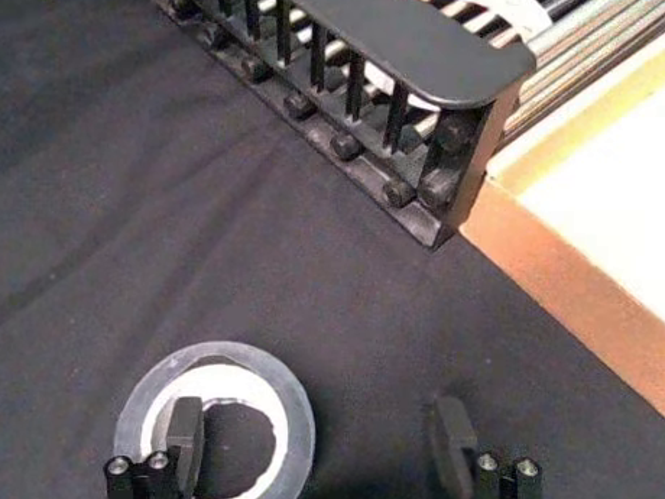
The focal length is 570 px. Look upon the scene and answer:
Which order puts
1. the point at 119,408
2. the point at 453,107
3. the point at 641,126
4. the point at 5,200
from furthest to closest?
the point at 641,126 → the point at 5,200 → the point at 119,408 → the point at 453,107

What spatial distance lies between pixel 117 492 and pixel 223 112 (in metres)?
0.18

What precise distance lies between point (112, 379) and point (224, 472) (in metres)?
0.05

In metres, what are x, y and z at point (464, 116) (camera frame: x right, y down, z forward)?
(0.039, -0.040, 0.173)

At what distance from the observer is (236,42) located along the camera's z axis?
11.17 inches

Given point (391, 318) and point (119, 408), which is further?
point (391, 318)

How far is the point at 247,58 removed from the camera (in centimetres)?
27.1

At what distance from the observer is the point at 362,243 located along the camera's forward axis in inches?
9.12

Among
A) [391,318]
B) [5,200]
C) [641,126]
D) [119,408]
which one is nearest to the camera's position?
[119,408]

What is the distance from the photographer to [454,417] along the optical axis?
0.17 meters

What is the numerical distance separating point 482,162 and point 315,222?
0.244ft

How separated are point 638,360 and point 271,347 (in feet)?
0.41

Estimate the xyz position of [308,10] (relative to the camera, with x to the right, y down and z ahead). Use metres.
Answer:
(-0.007, -0.073, 0.174)

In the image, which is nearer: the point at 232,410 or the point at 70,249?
the point at 232,410

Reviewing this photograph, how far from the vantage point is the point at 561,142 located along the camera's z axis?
9.14 inches

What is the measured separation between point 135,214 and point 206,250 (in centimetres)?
3.6

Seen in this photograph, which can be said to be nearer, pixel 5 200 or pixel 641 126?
pixel 5 200

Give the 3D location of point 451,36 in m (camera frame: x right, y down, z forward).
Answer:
(0.034, -0.062, 0.166)

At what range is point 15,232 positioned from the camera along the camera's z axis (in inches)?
9.01

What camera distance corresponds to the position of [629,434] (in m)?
0.20

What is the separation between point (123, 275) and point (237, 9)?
14.6cm

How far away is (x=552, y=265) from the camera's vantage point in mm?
202

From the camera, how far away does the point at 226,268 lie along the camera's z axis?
0.22m
